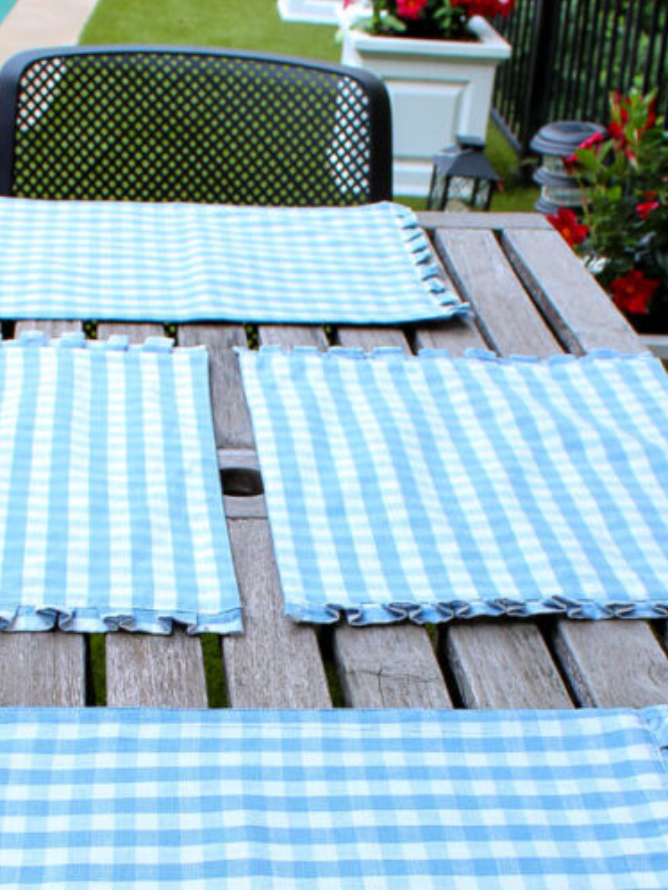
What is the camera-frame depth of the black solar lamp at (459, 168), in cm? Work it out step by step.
Edge pixels: (472, 135), (472, 208)
Physical span across the line of sight ≈ 15.3 cm
Span in pixels = 208 - 135 = 73 px
Focal length ≈ 1450 px
Depth = focal length * physical span / span in pixels = 1450 * 15.3 / 73 = 303.9 cm
